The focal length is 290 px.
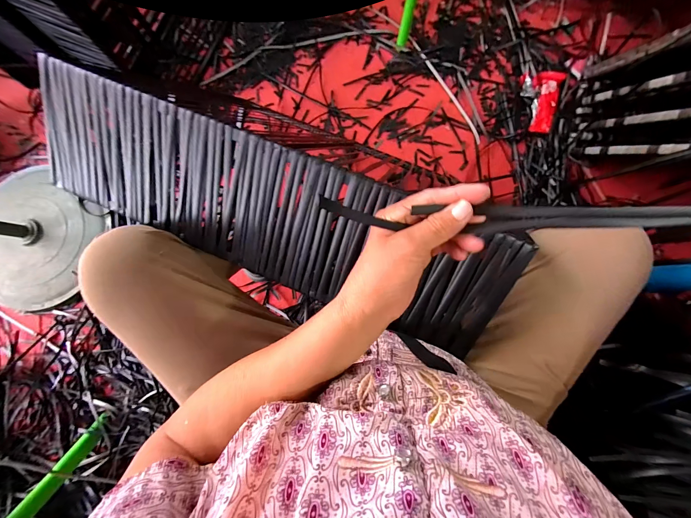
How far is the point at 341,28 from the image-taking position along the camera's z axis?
990 millimetres

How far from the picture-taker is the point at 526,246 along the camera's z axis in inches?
13.05

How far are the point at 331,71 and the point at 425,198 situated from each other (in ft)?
3.02

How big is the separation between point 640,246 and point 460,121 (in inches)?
27.10

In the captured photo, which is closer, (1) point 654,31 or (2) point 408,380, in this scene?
(2) point 408,380

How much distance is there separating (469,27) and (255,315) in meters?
1.14

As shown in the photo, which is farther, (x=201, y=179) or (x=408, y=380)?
(x=201, y=179)

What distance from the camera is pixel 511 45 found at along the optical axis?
0.96 metres

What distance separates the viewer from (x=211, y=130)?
14.76 inches

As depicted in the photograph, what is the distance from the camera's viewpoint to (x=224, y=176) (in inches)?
15.54

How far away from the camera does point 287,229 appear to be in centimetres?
39.9

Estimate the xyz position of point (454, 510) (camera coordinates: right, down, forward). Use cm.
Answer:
(5.9, 13.5, 15.7)

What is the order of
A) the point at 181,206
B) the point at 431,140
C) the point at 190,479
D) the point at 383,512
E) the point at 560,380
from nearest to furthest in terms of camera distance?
1. the point at 383,512
2. the point at 190,479
3. the point at 560,380
4. the point at 181,206
5. the point at 431,140

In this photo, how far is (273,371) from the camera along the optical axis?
25.2cm

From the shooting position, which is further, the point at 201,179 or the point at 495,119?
the point at 495,119

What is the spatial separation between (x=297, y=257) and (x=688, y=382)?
529 millimetres

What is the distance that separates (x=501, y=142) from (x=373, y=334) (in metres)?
0.90

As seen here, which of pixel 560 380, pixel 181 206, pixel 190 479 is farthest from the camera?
pixel 181 206

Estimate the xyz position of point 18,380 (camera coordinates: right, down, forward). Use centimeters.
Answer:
(-92.6, 34.5, 83.0)

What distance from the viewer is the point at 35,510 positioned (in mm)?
662

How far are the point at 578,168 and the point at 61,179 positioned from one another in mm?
1222

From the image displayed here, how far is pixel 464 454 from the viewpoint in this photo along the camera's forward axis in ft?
0.65

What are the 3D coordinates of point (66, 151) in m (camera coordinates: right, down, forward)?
(-0.416, -0.160, 0.438)
